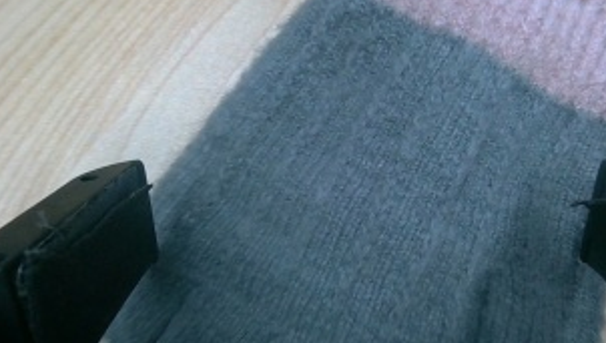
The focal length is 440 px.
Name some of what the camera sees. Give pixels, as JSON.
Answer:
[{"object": "pink cuff", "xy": [554, 11]}]

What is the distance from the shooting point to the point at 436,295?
9.3 cm

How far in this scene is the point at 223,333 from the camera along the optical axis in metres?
0.092

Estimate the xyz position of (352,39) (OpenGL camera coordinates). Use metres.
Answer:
(0.013, 0.036, -0.118)

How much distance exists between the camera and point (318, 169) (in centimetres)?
10.2

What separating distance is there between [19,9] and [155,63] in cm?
4.6

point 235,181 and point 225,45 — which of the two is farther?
point 225,45

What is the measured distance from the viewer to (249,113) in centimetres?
11.1

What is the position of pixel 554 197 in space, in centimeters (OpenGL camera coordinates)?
(6.0, -0.6, -10.0)

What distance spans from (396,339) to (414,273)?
15 mm

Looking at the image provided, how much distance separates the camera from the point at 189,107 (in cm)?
12.9

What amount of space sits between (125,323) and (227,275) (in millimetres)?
24

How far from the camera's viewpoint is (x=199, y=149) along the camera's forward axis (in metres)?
0.114

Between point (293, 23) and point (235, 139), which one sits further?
point (293, 23)

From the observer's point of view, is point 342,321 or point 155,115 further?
point 155,115

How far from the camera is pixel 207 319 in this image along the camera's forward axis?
9.4 cm

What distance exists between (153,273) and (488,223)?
0.077 metres

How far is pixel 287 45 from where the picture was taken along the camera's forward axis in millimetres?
132
